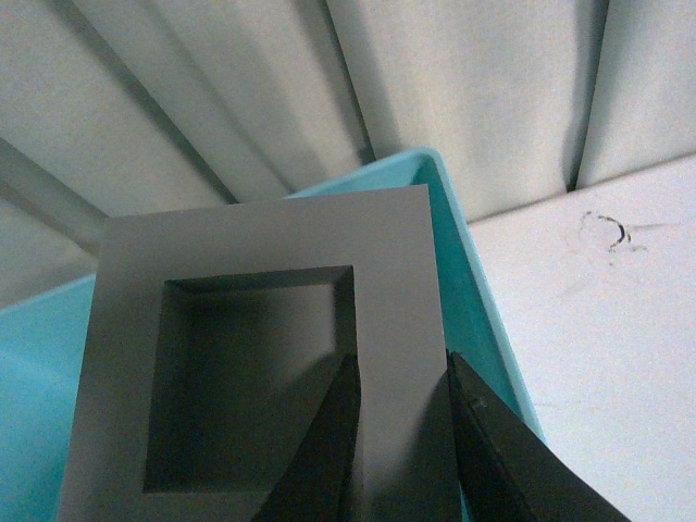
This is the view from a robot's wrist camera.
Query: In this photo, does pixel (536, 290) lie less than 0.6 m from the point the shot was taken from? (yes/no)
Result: yes
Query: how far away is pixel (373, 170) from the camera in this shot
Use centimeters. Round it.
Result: 22 cm
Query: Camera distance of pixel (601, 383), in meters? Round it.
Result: 0.22 m
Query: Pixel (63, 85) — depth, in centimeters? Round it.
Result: 18 cm
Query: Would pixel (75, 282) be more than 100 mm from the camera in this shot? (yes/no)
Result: yes
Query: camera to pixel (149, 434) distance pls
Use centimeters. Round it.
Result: 10 cm
